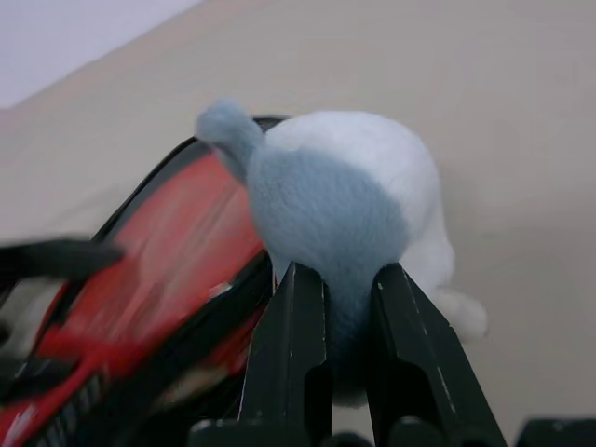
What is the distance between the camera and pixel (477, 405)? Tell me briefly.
Looks like 5.7 cm.
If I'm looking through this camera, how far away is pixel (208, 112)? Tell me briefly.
10.0 cm from the camera.
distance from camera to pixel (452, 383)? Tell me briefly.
Estimated at 5.8 cm.
